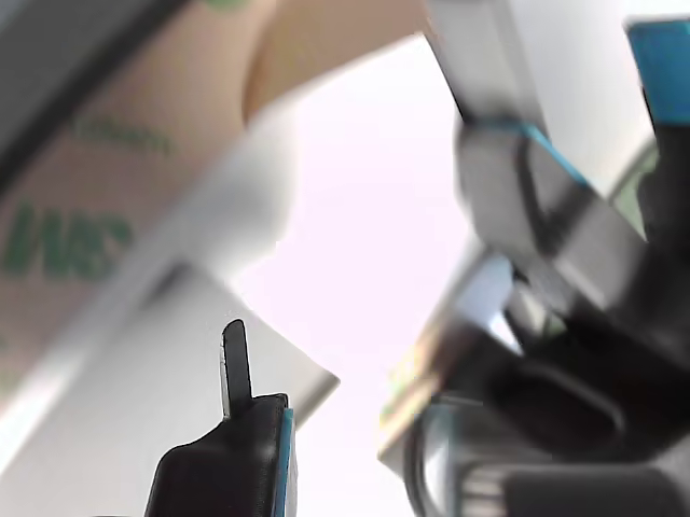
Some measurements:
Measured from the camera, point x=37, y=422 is 12.8 cm away.
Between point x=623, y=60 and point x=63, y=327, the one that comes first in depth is point x=63, y=327.
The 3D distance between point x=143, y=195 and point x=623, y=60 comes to 42.3 cm.
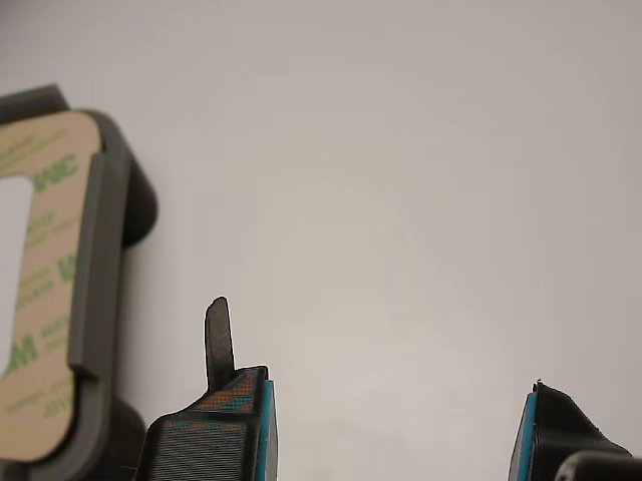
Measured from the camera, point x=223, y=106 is 36.1 cm away.
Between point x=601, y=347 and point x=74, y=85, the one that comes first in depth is point x=601, y=347.
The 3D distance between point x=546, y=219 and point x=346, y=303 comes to 10.2 cm.
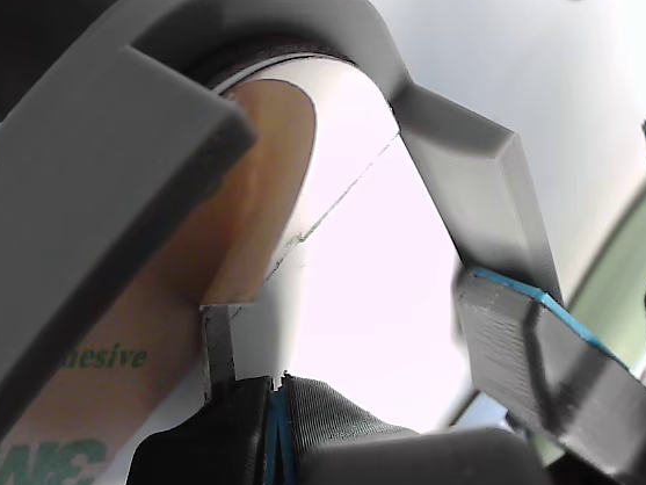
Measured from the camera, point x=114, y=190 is 7.8 cm away.
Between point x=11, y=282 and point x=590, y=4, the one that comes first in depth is point x=11, y=282.
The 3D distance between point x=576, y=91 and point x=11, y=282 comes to 37.5 cm.
